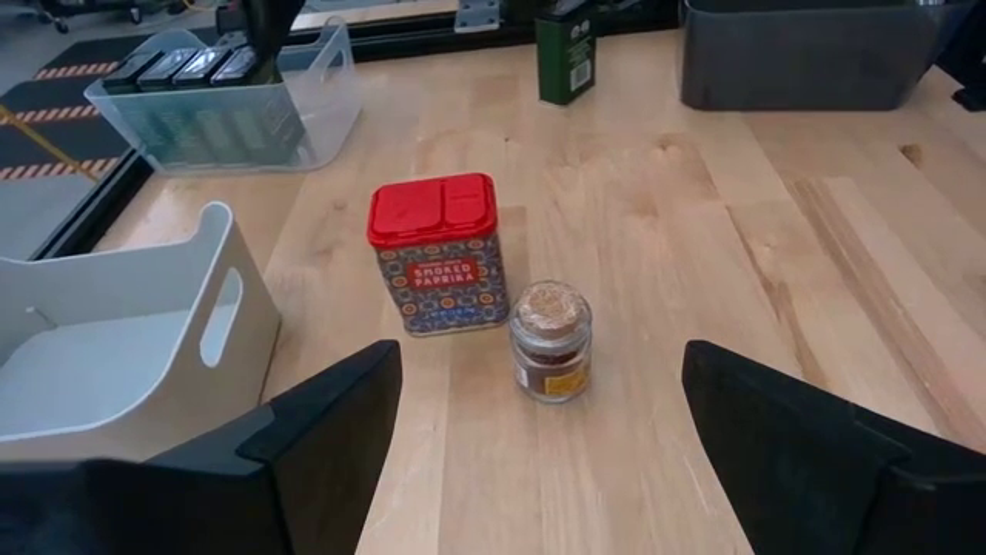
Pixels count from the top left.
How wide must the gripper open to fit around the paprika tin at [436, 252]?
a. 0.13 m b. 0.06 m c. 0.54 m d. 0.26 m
b
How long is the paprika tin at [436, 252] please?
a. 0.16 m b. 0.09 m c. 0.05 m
b
